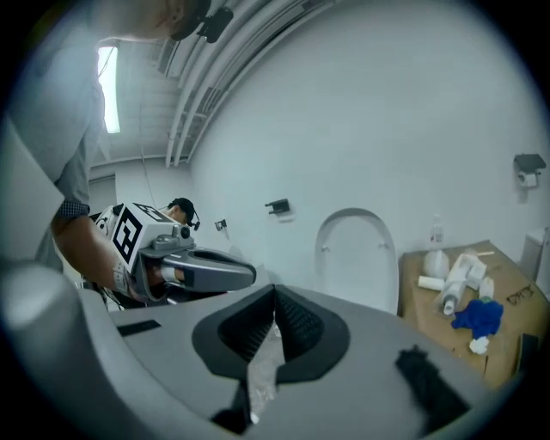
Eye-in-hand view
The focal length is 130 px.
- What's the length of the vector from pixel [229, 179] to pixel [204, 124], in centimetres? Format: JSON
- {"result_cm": 103.1}
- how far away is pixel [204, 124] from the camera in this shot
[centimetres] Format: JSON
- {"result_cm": 150.4}
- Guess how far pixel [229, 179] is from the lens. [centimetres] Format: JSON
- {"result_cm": 149.0}
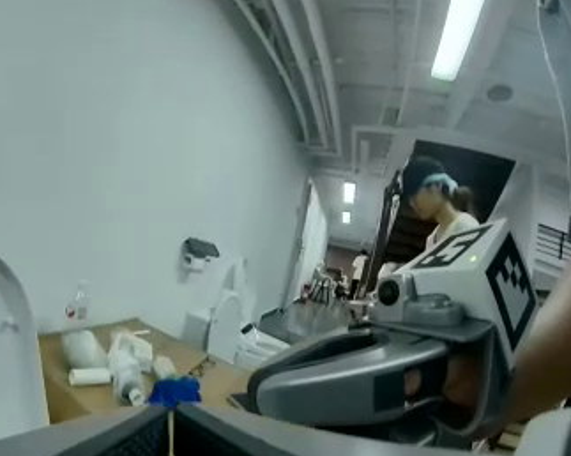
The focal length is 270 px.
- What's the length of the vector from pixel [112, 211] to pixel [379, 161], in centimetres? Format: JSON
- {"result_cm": 360.8}
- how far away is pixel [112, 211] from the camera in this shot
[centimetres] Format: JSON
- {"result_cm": 82.8}
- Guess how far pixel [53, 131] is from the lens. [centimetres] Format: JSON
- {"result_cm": 57.7}
